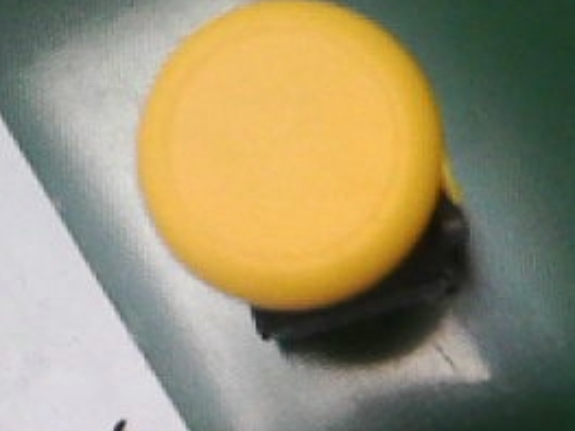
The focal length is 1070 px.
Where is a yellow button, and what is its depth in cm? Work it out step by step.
Pixel: (291, 152)
Endpoints: (182, 44), (398, 261)
Size in pixels = √((398 - 182)² + (261 - 44)²) = 306 px
True size ≈ 3.7 cm
Distance = focal length · true size / size in pixels = 1070 · 3.7 / 306 = 12.9 cm
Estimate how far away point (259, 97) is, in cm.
12.8
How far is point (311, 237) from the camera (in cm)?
12.6
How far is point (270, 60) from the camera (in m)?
0.129
